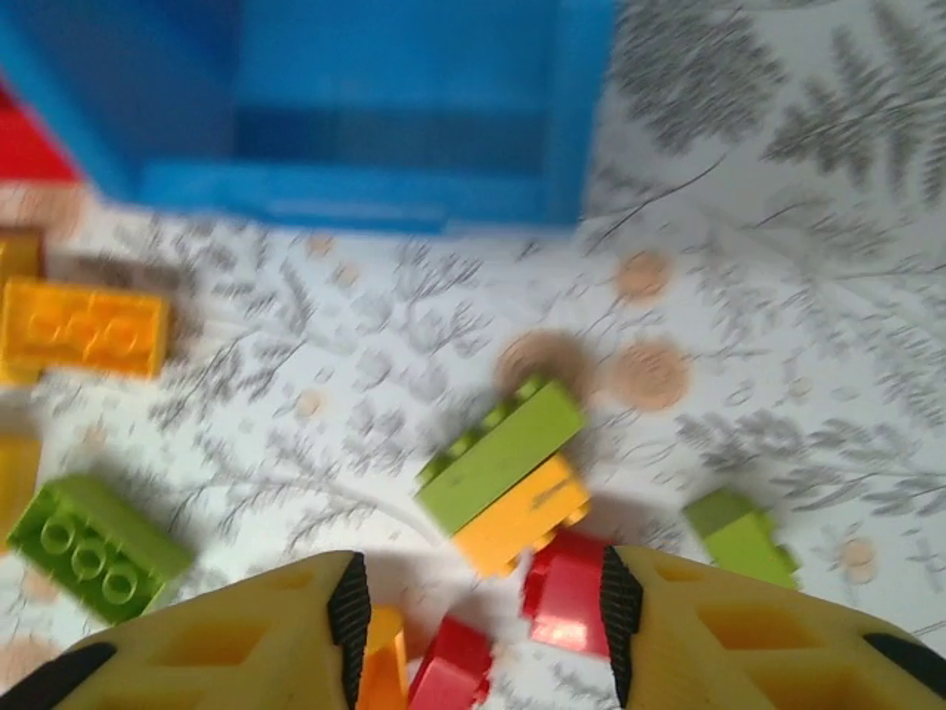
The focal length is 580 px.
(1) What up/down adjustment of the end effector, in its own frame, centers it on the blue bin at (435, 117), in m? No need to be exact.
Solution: Up 0.06 metres
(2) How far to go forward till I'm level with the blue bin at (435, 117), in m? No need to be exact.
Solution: ~0.17 metres
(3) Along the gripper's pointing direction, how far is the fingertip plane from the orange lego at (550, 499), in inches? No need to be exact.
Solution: ~3 inches
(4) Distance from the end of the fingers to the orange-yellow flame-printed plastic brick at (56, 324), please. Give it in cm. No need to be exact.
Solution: ~22 centimetres
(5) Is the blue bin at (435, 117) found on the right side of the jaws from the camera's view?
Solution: No
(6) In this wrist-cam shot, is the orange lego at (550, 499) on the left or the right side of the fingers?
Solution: Right
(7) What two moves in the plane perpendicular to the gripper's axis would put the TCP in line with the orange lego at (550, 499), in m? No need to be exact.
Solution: Right 0.02 metres, down 0.06 metres
